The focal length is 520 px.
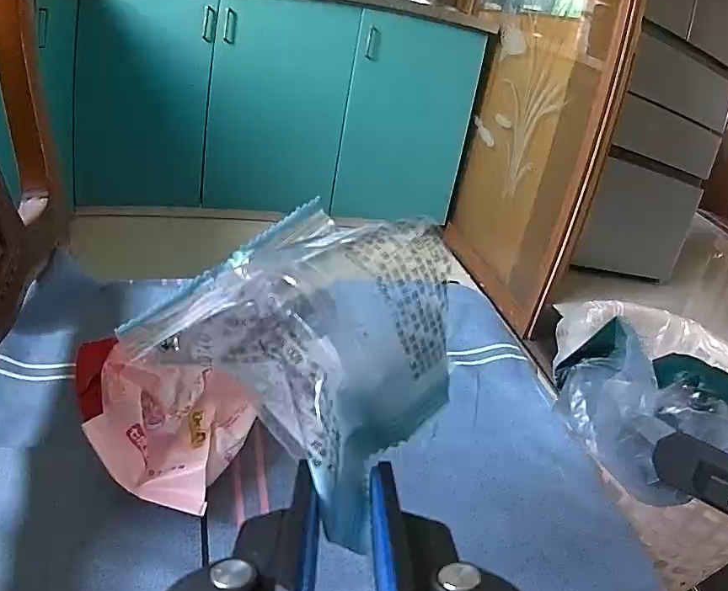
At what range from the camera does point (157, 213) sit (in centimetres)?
155.2

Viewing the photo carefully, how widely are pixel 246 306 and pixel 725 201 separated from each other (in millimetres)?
5183

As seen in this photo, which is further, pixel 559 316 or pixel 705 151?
pixel 705 151

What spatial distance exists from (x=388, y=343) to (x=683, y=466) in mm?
117

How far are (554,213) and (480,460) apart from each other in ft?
3.45

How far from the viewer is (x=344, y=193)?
1.68 m

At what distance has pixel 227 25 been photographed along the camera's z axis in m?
1.31

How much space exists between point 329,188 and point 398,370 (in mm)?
1589

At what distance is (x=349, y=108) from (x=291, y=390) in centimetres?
154.2

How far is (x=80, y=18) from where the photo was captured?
1.17 metres

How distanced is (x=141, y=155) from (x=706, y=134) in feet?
6.62

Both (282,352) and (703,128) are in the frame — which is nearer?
(282,352)

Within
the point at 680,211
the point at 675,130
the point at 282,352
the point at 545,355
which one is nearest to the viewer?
the point at 282,352

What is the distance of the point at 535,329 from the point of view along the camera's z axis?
1.38 m

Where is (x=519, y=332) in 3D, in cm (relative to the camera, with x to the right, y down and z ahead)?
(41.5, 9.4, 134.0)

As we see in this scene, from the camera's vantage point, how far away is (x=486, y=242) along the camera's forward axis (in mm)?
1575

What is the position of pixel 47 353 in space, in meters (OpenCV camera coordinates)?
(-0.238, 0.038, 0.337)

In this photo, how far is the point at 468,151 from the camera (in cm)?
170.5

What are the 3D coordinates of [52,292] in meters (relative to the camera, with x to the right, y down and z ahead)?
(-0.248, -0.008, 0.362)

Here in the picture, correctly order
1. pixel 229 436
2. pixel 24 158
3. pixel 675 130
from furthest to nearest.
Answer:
pixel 675 130, pixel 24 158, pixel 229 436

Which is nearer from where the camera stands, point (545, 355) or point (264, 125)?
point (545, 355)

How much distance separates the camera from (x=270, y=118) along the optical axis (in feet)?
4.89

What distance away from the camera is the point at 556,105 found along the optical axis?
122.5 centimetres
